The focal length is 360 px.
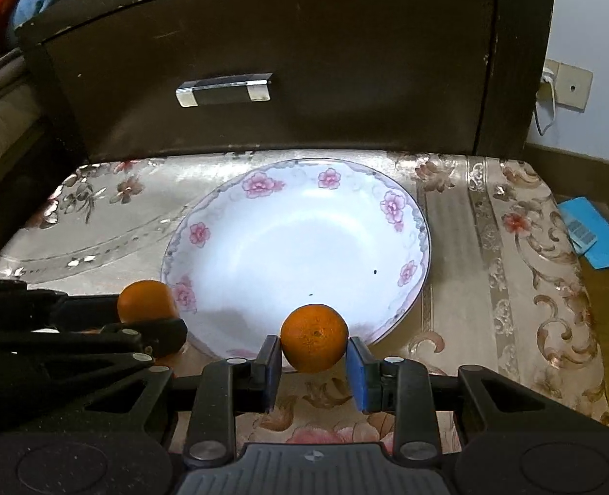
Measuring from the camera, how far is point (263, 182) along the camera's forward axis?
29.4 cm

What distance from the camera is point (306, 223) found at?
27.9 cm

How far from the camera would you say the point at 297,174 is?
29.3cm

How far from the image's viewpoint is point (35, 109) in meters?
0.35

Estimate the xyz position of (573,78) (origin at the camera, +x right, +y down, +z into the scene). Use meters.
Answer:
(0.526, -0.340, 0.502)

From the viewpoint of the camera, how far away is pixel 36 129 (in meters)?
0.37

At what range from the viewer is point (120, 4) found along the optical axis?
9.55 inches

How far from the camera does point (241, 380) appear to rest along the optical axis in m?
0.10

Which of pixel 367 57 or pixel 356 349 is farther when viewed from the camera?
pixel 367 57

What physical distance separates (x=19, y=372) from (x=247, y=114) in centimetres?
29.7

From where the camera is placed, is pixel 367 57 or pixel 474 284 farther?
pixel 367 57

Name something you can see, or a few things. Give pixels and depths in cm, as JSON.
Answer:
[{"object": "plate", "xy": [179, 246], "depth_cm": 25.4}, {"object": "blue packet", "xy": [598, 234], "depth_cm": 57.8}]

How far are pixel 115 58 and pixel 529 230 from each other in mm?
413

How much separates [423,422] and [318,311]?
0.08 meters

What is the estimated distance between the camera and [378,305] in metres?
0.21

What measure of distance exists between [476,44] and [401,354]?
237mm

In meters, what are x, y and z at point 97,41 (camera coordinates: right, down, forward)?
(-0.211, -0.209, 0.275)
